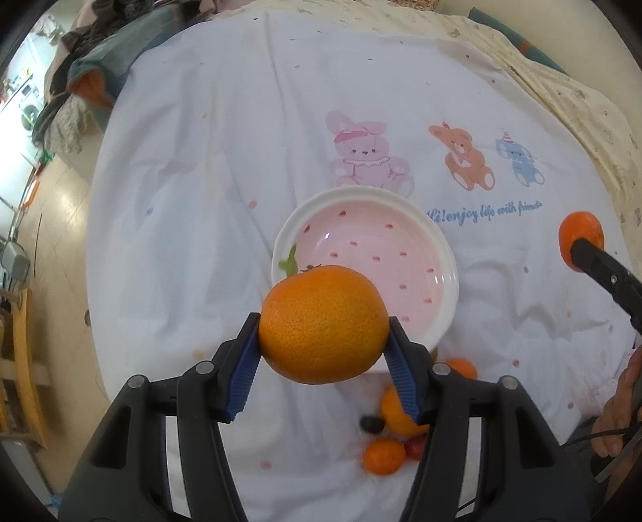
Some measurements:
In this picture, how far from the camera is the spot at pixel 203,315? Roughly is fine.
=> approximately 8 inches
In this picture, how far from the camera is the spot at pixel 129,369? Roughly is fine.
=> approximately 7 inches
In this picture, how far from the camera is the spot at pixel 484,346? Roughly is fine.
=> approximately 9 inches
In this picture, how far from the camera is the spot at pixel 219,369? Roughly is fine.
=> approximately 3 inches
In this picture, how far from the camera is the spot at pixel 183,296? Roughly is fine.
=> approximately 8 inches
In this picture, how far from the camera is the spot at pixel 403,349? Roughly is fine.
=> approximately 3 inches
